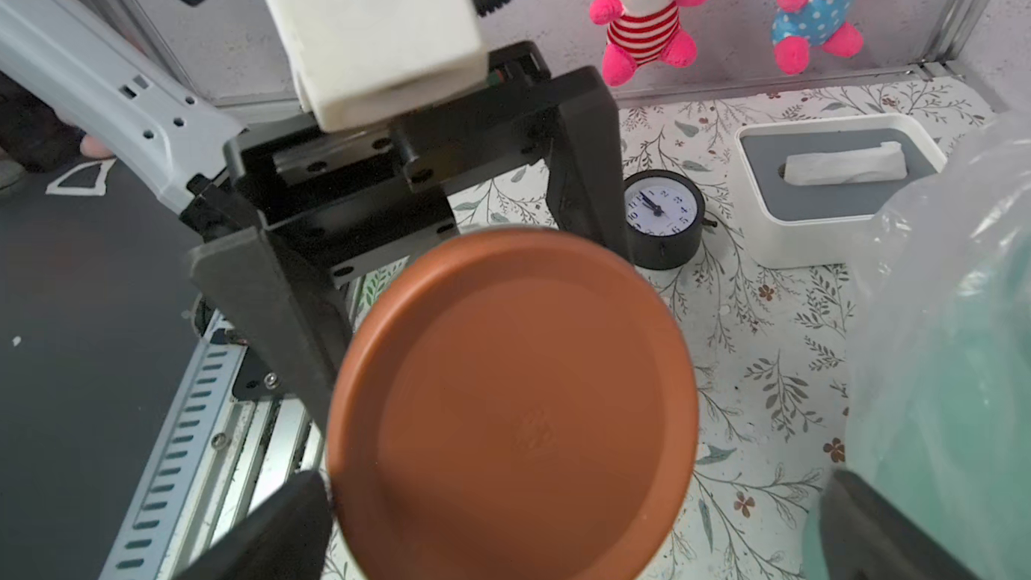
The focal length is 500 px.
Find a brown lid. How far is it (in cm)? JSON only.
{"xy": [515, 411], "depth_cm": 10.1}
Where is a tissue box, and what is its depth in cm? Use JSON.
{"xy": [804, 224], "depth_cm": 42.3}
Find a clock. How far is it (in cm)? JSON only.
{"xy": [665, 205], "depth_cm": 47.8}
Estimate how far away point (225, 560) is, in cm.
7.1
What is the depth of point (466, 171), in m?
0.169
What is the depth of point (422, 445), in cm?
9.5
